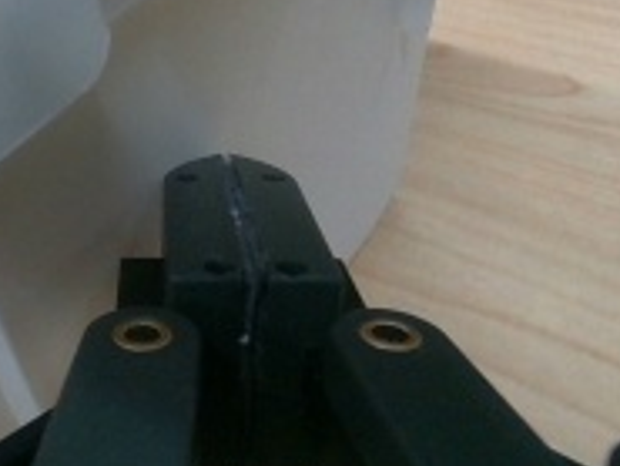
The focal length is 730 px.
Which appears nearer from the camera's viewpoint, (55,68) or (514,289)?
(55,68)

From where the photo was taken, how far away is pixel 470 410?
0.066 metres

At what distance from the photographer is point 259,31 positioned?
0.102 m

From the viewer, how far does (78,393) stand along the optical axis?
61 millimetres

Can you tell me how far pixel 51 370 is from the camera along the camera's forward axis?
3.53 inches

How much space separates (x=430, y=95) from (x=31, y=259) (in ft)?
0.609

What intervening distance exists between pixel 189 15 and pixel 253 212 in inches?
0.99

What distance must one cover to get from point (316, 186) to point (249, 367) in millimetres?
89

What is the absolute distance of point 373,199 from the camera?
0.647ft

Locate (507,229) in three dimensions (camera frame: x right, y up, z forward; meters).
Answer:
(0.050, 0.001, 0.206)

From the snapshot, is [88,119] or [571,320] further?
[571,320]

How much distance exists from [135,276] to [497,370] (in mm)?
111

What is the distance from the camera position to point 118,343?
0.226ft

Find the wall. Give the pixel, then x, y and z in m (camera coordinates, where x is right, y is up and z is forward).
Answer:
[246,38], at (-0.009, 0.026, 0.098)

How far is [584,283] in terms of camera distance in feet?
0.639

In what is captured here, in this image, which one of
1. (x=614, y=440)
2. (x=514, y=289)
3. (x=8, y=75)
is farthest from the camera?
(x=514, y=289)

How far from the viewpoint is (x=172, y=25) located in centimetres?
8.3

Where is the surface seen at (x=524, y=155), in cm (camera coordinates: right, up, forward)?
(6.0, 2.3, 22.6)
